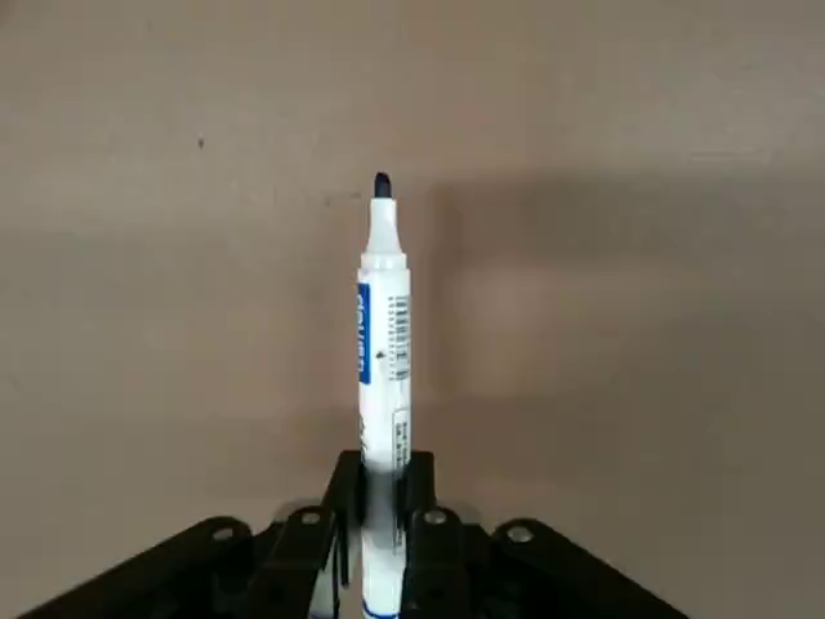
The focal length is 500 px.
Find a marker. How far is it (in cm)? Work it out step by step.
Pixel: (383, 324)
Endpoints: (359, 396), (410, 396)
Apparent size = 410 − 359 = 51 px
True size ≈ 1.4 cm
Depth = focal length × true size / apparent size = 500 × 1.4 / 51 = 13.7 cm
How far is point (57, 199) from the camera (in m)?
0.178
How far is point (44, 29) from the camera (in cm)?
16.6
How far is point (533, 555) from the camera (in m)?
0.096
